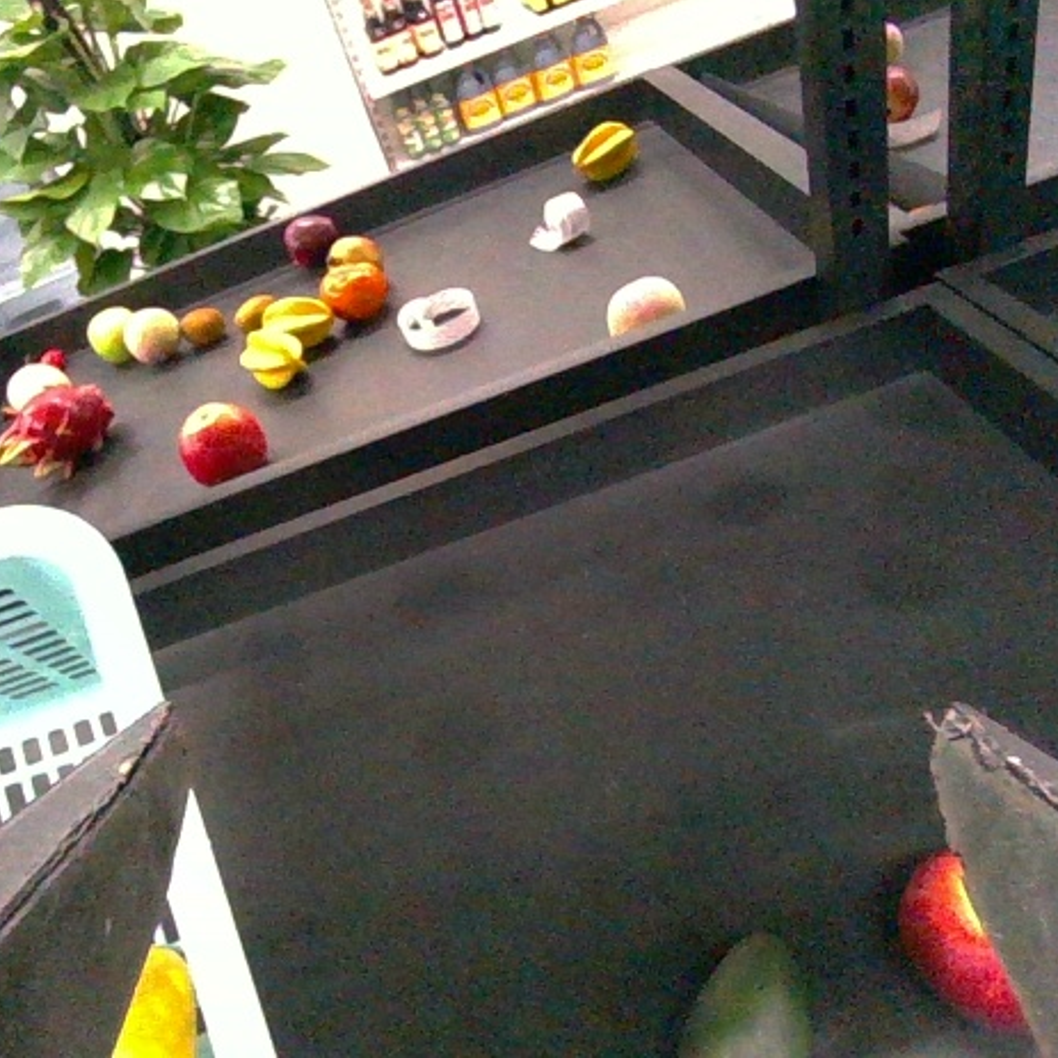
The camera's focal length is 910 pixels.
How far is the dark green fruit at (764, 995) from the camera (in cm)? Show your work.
True size ≈ 5.2 cm
Edges: (698, 995), (807, 995)
Apparent size = 807 - 698 = 109 px
Depth = focal length · true size / apparent size = 910 · 5.2 / 109 = 43.4 cm
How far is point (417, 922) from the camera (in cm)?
56.3
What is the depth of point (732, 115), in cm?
116.7
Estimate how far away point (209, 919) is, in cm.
28.1
